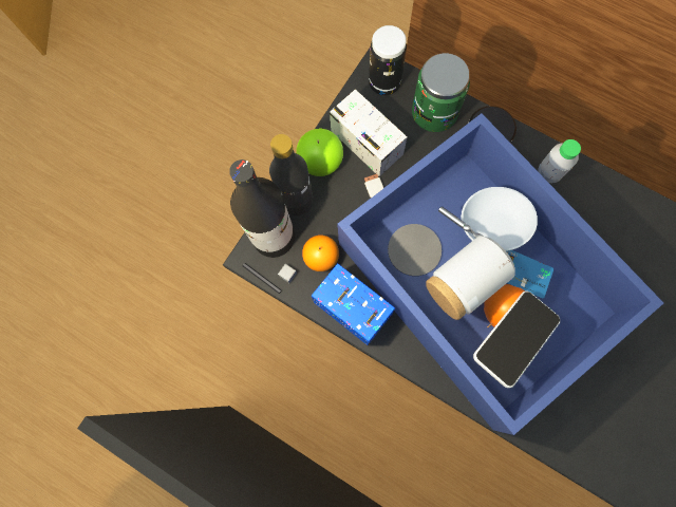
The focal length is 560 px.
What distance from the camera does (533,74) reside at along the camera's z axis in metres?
1.23

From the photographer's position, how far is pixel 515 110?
137.5 cm

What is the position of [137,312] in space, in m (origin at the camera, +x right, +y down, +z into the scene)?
(-0.672, 0.197, 1.889)

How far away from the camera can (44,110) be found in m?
2.08

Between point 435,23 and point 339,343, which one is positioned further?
point 339,343

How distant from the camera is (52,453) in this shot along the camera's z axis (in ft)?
5.85

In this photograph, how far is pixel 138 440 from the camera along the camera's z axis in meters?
0.87

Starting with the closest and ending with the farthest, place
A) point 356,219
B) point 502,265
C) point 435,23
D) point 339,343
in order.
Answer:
point 502,265
point 356,219
point 435,23
point 339,343

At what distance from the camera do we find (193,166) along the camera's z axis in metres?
2.02

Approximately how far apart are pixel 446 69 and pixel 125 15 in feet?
5.64

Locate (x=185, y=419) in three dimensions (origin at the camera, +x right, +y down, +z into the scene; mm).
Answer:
(-330, 360, 1216)

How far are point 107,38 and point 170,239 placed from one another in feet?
2.81

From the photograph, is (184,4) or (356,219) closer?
(356,219)

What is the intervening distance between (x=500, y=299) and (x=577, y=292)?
169 millimetres

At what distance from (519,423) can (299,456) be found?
40.10 inches

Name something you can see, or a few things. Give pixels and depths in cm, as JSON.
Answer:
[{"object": "bottle", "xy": [560, 161], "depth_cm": 93.8}, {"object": "jar", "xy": [470, 277], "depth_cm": 81.4}, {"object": "phone", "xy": [517, 339], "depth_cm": 84.1}]

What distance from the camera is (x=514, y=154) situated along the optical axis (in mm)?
896

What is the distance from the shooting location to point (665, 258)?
97.1cm
